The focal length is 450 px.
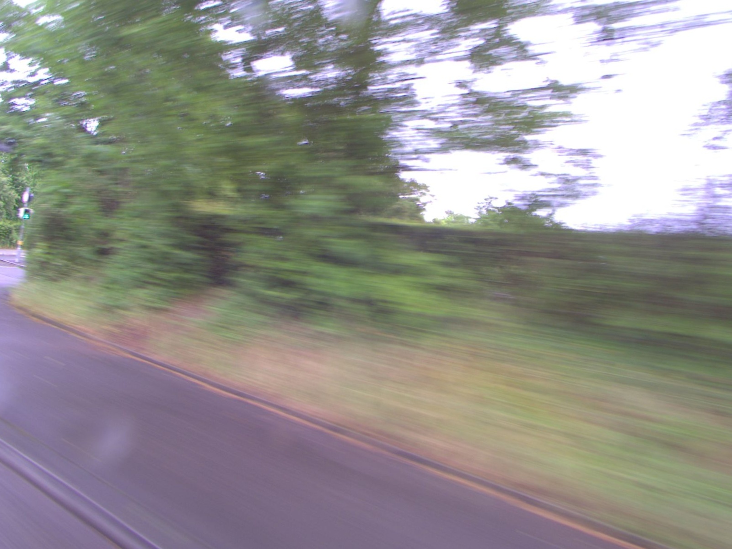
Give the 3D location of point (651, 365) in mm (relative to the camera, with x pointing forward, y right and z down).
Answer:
(4011, 2553, 782)

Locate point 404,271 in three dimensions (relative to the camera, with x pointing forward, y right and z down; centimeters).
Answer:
(546, 46, -3)

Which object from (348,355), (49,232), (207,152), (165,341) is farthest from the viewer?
(49,232)

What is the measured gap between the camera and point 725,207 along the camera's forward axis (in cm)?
400

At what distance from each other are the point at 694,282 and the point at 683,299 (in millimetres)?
172

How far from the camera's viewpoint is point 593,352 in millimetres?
4319

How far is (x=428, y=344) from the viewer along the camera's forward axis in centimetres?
503

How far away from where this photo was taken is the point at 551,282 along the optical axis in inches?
173

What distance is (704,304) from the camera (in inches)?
145

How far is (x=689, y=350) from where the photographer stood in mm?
3769

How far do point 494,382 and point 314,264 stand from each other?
8.99 feet

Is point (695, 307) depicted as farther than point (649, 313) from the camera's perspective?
No

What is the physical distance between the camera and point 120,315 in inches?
311

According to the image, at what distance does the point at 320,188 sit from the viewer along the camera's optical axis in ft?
19.3

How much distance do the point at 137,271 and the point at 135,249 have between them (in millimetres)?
392

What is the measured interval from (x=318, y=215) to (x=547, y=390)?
323 centimetres

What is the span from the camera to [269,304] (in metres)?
5.87

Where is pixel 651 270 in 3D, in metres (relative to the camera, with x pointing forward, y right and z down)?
(4.09, 2.59, -0.04)

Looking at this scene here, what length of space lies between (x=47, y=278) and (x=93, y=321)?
3340 mm

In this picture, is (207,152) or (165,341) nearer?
(207,152)

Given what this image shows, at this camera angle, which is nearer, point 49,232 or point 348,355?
point 348,355

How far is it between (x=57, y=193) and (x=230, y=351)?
20.9 ft

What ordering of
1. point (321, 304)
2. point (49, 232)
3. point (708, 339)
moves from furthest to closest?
point (49, 232), point (321, 304), point (708, 339)
